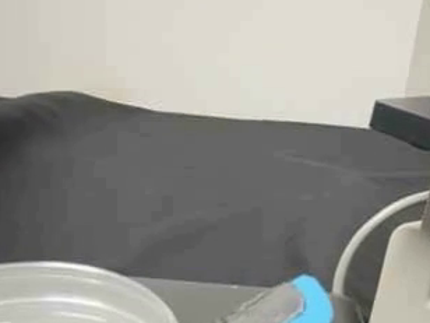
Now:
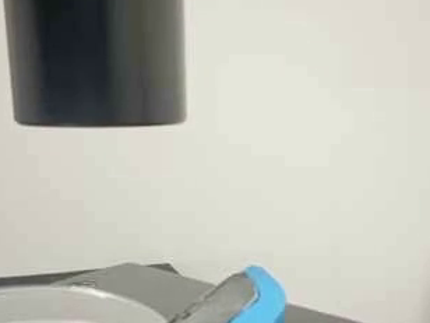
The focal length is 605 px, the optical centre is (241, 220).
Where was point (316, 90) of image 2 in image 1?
out of view
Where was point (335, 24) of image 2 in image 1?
out of view
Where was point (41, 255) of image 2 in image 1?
[361, 84]
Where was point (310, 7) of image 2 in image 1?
out of view
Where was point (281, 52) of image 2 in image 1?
out of view
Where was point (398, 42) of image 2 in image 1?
out of view
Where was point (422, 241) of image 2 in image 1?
out of view
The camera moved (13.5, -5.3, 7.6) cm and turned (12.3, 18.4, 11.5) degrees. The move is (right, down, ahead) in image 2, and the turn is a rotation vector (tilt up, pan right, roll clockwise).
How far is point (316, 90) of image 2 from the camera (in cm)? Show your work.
In image 1: out of view, so can't triangulate
Depth ~ 68.3 cm
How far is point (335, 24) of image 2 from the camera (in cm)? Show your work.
In image 1: out of view, so can't triangulate
Depth ~ 66.1 cm
